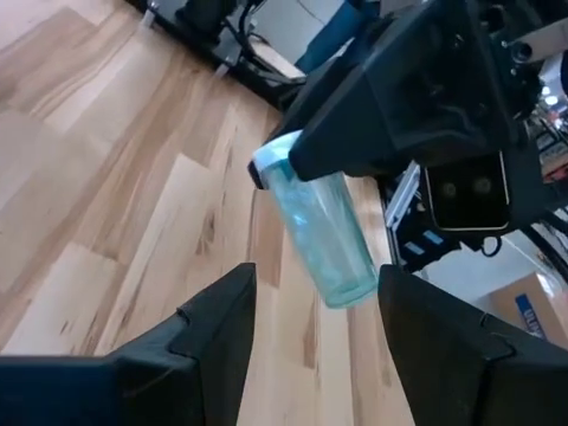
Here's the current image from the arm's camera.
What's the distance from my viewpoint to the point at <43, 245> (cm)? Digits only.
25.0
Which of the two, the point at <161, 271> or the point at <360, 386>, is further from the camera?
point at <360, 386>
What's the distance from my viewpoint to the point at <424, 333> (cm)? Digits only.
8.0
What depth would a depth sensor at the camera report for the point at <292, 311> (cm)? Digits only.
35.6
